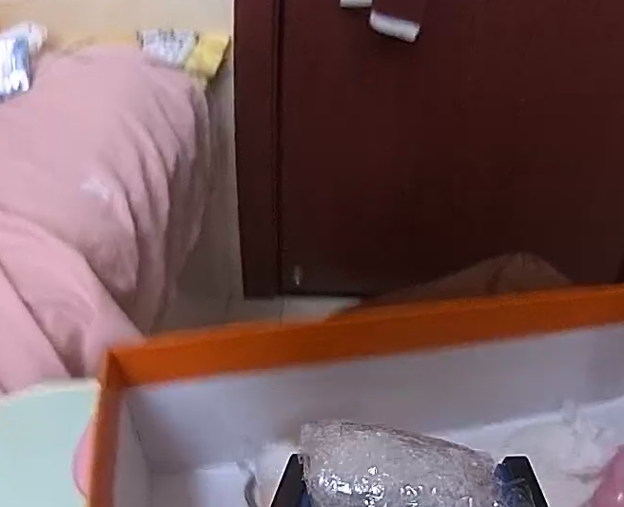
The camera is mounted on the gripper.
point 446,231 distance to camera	100.8 cm
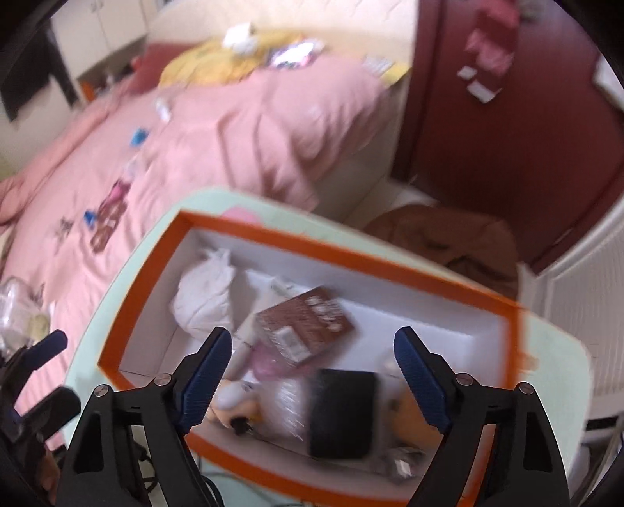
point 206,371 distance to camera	7.9 cm
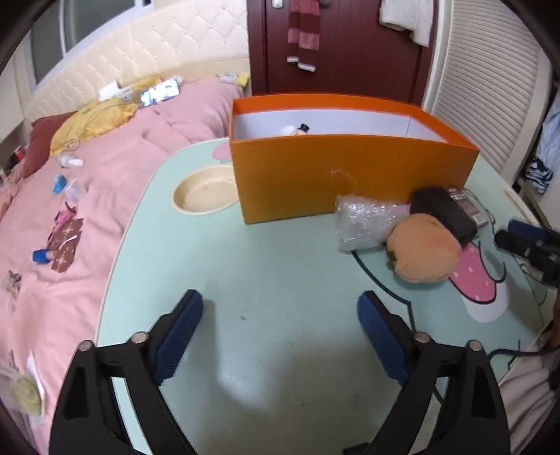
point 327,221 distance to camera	16.3 cm
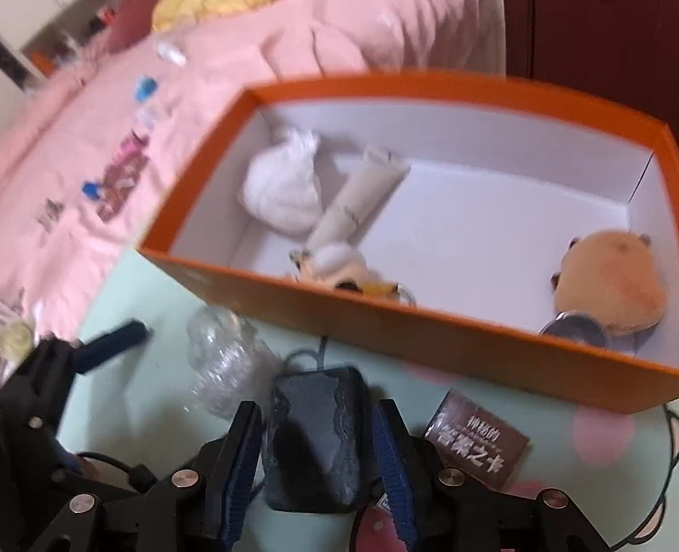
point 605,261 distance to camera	12.4 cm
